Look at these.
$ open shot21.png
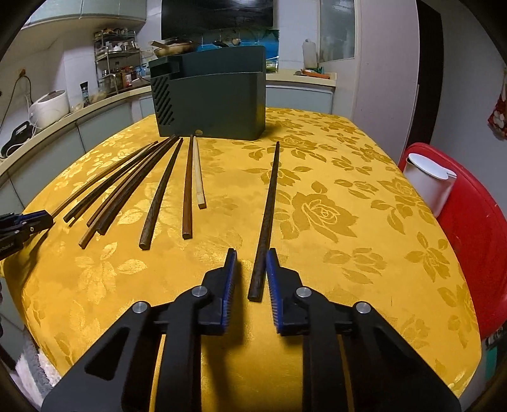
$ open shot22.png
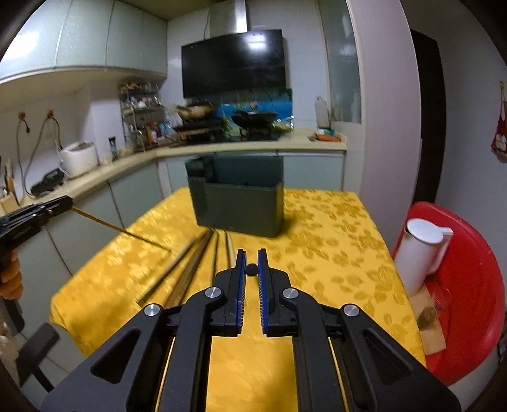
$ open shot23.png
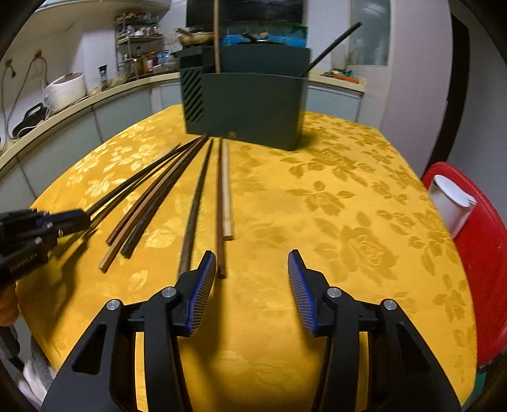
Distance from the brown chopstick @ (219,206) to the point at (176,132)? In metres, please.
0.248 metres
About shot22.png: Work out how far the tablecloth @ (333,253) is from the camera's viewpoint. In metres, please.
0.347 metres
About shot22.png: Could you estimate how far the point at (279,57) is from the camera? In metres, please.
1.126 metres
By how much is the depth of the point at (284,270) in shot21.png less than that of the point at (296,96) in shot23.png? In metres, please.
0.131 metres
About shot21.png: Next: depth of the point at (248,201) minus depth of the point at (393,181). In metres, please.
-0.035 metres
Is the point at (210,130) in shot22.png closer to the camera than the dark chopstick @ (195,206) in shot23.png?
no
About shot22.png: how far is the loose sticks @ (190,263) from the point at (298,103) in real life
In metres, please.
1.481 metres
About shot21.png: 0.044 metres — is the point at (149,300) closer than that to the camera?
no
